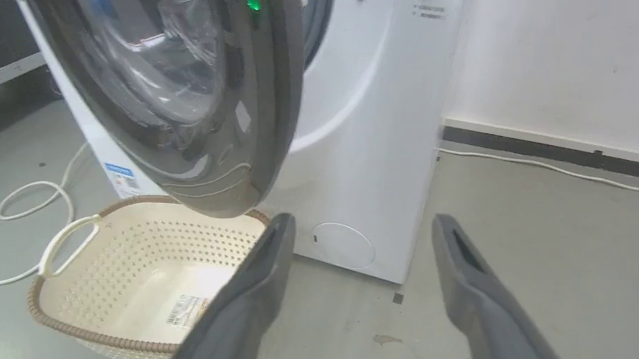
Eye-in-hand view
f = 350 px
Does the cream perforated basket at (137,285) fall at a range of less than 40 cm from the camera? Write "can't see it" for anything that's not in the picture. No
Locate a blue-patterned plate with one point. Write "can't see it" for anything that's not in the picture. can't see it
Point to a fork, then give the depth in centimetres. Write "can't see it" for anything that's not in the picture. can't see it
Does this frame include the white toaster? No
